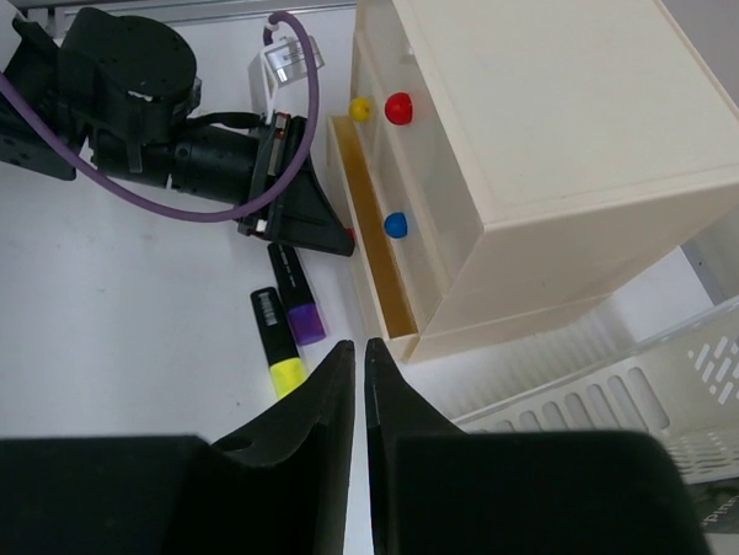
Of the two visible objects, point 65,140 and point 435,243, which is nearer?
point 435,243

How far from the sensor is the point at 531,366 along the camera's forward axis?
44.3cm

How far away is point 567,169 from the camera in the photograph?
0.774 ft

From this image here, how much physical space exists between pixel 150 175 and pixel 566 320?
1.180 feet

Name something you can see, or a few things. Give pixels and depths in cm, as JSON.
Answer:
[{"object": "bottom drawer", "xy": [370, 224], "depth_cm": 41.2}]

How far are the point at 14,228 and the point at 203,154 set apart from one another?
9.51 inches

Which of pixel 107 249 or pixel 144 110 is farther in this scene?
pixel 107 249

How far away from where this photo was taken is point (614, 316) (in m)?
0.470

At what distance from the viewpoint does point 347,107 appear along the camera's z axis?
556 mm

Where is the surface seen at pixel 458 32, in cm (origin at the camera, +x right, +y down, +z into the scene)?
(5.0, -13.7, 27.2)

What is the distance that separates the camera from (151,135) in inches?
12.43

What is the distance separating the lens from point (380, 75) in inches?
13.30

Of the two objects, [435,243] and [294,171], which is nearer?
[435,243]

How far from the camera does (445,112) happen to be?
24.6cm

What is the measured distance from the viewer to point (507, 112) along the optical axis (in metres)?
0.249

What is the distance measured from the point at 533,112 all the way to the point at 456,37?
0.063 metres

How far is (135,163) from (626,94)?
1.023ft

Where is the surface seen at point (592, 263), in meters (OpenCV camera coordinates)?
(0.139, -0.008, 0.300)
